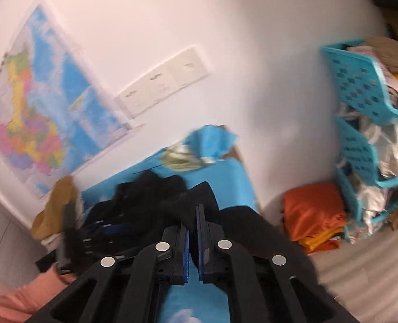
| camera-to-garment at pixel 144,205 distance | 0.369 m |
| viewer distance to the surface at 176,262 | 0.066 m |
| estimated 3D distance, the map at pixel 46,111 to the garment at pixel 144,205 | 0.464 m |
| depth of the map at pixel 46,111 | 0.403 m |
